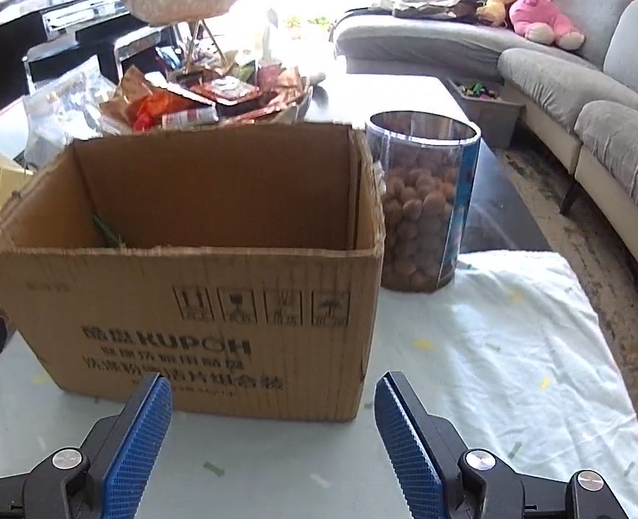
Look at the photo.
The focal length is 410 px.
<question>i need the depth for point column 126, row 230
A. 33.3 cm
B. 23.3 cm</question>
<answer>A.</answer>
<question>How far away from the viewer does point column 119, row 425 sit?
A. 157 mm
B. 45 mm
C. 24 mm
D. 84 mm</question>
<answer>D.</answer>
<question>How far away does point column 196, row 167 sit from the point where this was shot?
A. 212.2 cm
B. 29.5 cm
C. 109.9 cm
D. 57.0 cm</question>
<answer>B.</answer>
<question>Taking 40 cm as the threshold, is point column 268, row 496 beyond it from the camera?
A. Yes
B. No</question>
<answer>B.</answer>
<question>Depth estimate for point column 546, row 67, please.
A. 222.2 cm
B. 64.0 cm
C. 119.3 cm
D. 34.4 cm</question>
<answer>C.</answer>
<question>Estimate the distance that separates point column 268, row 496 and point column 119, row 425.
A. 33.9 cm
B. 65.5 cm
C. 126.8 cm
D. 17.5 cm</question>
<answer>D.</answer>
